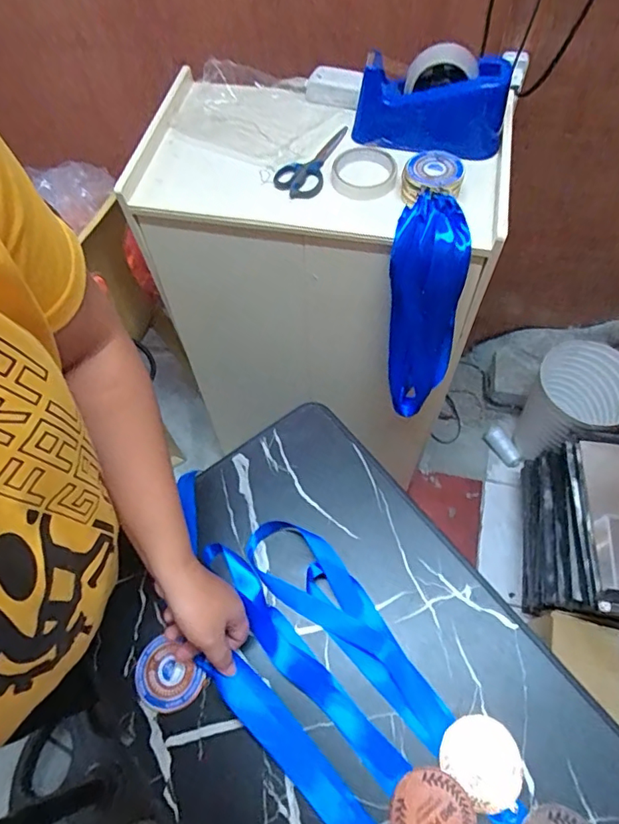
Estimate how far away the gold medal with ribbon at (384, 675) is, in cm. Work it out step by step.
Edge pixels: (257, 527), (526, 809)
Real span ≈ 40.3 cm
Apparent span = √((526 - 257)² + (809 - 527)²) = 390 px
Focal length ≈ 520 px
Depth = focal length · real span / apparent span = 520 · 40.3 / 390 = 53.7 cm
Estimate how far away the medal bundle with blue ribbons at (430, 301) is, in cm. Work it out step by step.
Edge pixels: (447, 153), (405, 418)
Real span ≈ 39.2 cm
Apparent span = √((447 - 405)² + (418 - 153)²) = 268 px
Depth = focal length · real span / apparent span = 520 · 39.2 / 268 = 76.1 cm
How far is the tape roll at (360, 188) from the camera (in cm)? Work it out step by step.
Edge pixels: (330, 173), (398, 173)
Real span ≈ 9.3 cm
Apparent span = 398 - 330 = 68 px
Depth = focal length · real span / apparent span = 520 · 9.3 / 68 = 71.1 cm
